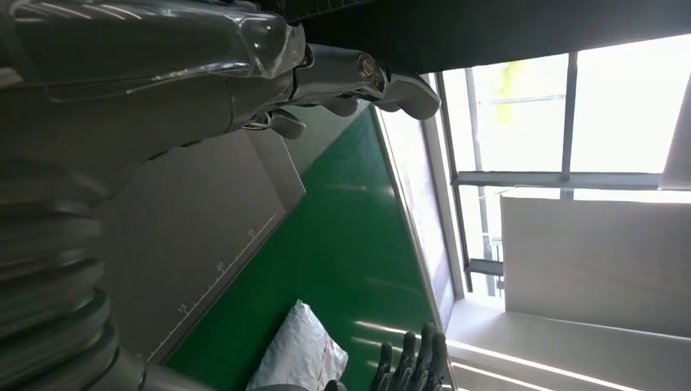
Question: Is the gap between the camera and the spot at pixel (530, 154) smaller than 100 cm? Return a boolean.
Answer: false

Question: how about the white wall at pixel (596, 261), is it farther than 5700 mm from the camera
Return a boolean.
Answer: false

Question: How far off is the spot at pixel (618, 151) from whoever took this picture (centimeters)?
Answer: Close to 216.3 cm.

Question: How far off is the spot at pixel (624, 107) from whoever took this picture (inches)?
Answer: About 78.6 in from the camera.

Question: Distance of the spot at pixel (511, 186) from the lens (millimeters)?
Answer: About 2667 mm.

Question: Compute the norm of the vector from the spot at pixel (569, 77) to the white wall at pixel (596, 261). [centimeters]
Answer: Just about 126.2 cm.

